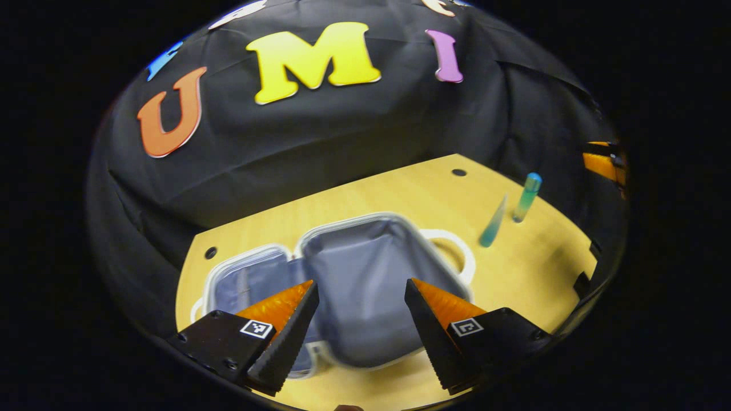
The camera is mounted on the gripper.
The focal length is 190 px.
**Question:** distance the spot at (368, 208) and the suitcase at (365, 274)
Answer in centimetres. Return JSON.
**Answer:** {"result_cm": 21.1}

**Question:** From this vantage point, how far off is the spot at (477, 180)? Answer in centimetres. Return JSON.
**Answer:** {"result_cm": 49.1}

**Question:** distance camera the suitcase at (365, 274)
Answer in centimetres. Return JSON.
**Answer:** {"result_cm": 28.1}

